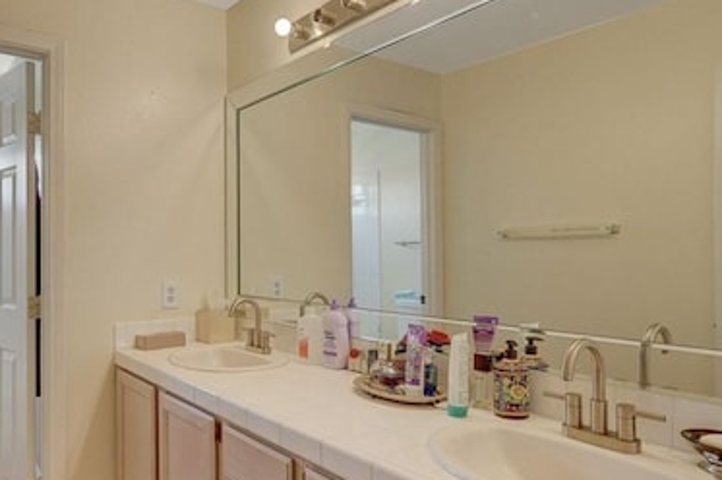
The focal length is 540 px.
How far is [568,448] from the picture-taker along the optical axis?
3.87 ft

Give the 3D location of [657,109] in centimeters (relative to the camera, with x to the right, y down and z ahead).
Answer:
(64, -29, 130)

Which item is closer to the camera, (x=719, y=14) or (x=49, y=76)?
(x=719, y=14)

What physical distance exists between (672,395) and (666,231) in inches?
13.7

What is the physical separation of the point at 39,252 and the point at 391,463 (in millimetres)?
1700

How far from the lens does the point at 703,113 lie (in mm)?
1235

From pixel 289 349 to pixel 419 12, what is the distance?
1310 millimetres

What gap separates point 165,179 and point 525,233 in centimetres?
155

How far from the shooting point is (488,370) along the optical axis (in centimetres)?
141

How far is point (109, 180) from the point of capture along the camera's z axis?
7.00ft

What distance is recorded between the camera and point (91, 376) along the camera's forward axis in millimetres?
2074

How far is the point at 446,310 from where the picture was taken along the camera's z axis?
1.67 meters

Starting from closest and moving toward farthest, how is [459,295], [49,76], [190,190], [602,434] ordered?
[602,434] → [459,295] → [49,76] → [190,190]

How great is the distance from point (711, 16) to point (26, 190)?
7.27ft

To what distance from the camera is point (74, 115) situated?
205cm

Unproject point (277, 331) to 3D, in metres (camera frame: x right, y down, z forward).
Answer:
(-0.35, 0.38, 2.19)

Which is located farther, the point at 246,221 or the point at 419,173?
the point at 246,221

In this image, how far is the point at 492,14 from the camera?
1.58m

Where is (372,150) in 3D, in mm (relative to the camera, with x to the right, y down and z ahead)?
(29, -321, 1964)

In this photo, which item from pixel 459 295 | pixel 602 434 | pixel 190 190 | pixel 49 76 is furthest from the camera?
pixel 190 190

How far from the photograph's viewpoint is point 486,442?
124cm

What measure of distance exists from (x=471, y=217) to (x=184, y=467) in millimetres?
1181

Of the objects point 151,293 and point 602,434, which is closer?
point 602,434
